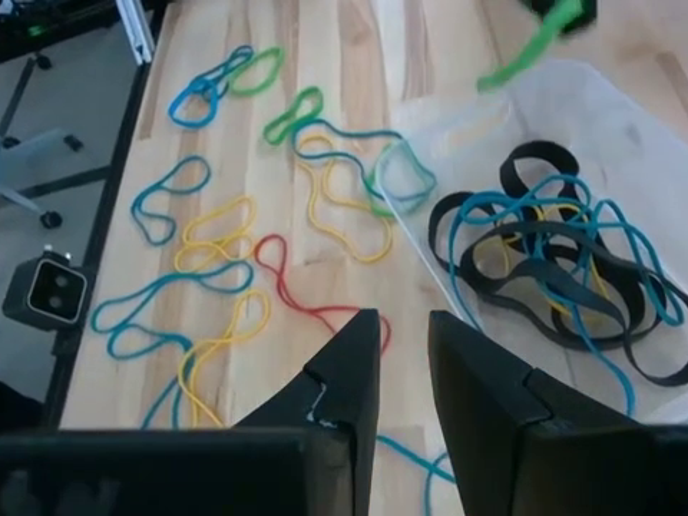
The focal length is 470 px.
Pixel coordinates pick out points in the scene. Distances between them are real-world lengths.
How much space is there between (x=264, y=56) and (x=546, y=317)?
0.386 m

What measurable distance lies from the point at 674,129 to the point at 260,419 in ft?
1.173

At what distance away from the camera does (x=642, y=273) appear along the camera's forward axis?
24.2 cm

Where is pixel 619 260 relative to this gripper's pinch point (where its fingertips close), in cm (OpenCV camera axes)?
(13.5, -1.7, 13.9)

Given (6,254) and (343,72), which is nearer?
(343,72)

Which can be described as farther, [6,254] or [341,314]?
[6,254]

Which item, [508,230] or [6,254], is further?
[6,254]

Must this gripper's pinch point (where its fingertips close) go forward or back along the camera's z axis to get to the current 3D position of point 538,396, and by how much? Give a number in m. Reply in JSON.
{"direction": "back", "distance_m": 0.043}

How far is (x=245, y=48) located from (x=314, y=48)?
86 mm

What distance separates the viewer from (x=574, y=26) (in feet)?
0.581

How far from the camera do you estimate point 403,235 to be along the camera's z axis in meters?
0.338

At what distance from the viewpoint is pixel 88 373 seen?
0.373m

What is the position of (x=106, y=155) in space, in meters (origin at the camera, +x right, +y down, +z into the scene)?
(-0.945, -0.410, 1.906)

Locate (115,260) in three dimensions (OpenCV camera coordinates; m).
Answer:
(-0.200, 0.002, 0.421)

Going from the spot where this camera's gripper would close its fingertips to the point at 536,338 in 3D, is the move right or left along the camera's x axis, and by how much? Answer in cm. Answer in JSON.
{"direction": "right", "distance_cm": 9.8}

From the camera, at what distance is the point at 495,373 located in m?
0.074

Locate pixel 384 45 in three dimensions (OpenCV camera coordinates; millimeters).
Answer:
(39, -202, 439)

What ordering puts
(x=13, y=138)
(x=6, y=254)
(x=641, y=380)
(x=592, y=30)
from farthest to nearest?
(x=13, y=138) → (x=6, y=254) → (x=592, y=30) → (x=641, y=380)

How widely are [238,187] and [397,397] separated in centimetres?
23.2

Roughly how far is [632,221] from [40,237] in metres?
2.015

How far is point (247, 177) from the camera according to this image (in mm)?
416

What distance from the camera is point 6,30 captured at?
651mm

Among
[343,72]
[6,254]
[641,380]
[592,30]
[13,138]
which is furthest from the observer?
[13,138]

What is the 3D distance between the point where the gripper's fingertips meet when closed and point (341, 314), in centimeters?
21.9

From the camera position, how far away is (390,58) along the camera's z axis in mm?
428

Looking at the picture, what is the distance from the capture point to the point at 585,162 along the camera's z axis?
31.6 cm

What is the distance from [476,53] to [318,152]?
0.161m
